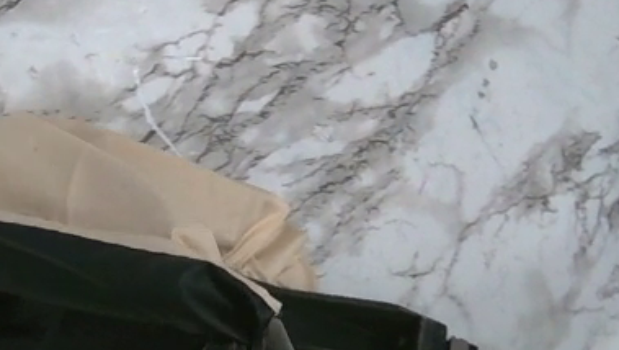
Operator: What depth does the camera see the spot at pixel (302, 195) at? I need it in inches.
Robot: 12.8 inches.
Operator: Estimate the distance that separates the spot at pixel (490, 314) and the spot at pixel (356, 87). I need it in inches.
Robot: 5.8 inches.
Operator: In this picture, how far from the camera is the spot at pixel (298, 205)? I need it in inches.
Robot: 12.7 inches.
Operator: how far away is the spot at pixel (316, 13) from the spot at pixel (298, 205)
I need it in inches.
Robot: 3.5 inches.
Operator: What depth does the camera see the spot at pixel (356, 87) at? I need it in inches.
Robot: 13.6 inches.
